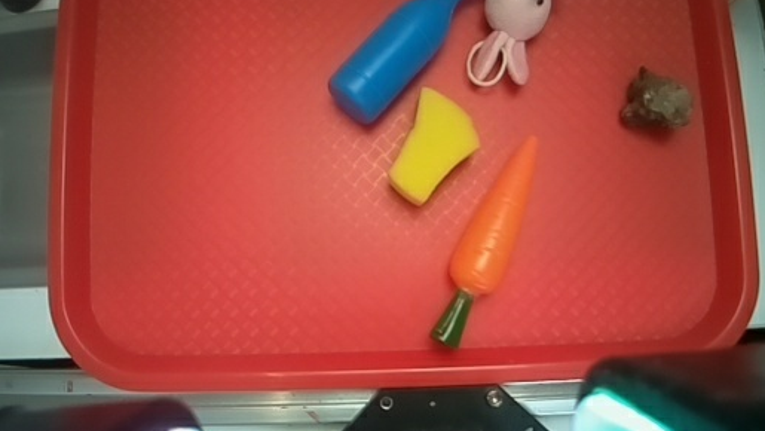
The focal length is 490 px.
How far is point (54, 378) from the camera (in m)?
0.292
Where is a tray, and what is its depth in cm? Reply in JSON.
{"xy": [219, 268], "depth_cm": 28.4}
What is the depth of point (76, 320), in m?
0.272
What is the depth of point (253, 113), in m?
0.288
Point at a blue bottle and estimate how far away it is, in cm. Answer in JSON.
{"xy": [395, 48], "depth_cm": 26.7}
